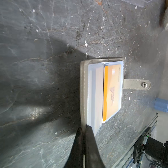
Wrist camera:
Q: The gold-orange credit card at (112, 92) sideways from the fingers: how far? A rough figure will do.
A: 46 millimeters to the right, more or less.
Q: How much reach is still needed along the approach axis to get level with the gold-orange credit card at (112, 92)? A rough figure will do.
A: About 74 millimeters.
